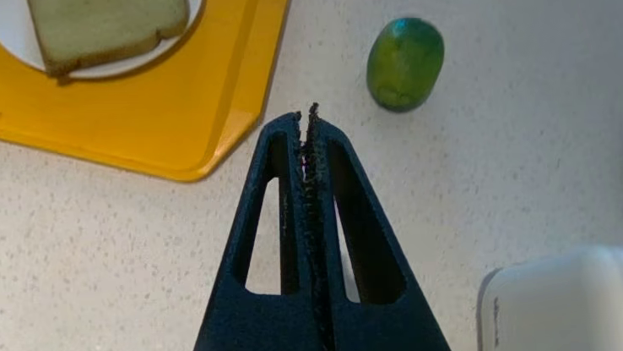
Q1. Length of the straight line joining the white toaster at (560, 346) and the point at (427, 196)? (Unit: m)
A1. 0.166

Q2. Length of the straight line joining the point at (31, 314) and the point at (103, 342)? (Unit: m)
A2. 0.061

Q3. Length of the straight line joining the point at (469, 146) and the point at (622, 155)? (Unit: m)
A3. 0.148

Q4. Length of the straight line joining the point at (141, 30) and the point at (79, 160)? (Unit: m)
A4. 0.125

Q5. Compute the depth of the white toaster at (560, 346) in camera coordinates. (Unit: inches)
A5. 13.7

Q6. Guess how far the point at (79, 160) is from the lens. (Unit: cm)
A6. 44.5

